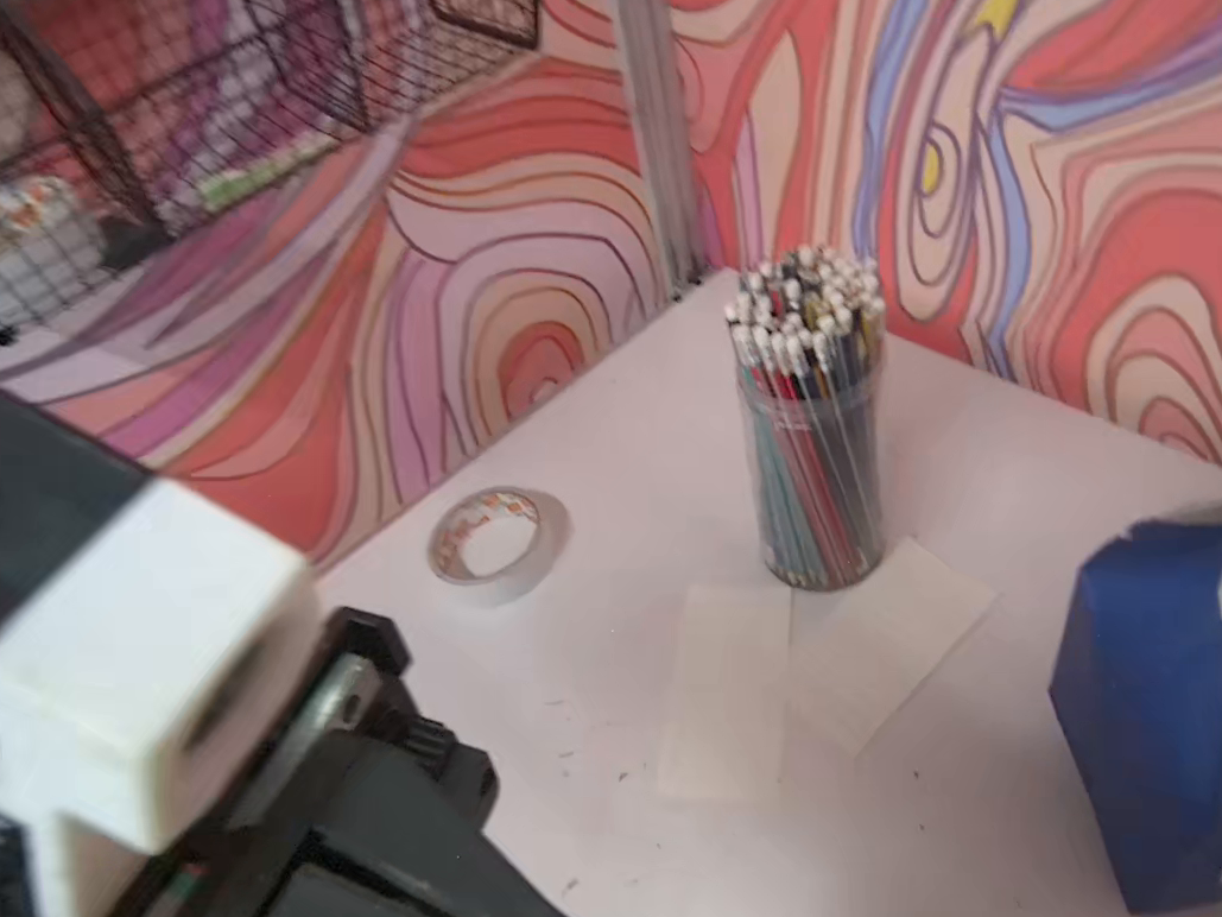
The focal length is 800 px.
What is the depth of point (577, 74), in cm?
66.3
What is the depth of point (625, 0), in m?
0.649
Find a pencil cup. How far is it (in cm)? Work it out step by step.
Location: (814, 457)
Edge pixels: (756, 481), (878, 477)
Size in the image = √((878 − 756)² + (481 − 477)²) = 122 px
True size ≈ 7.2 cm
Distance from the camera = focal length × true size / size in the image = 800 × 7.2 / 122 = 47.2 cm
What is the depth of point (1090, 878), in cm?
39.5
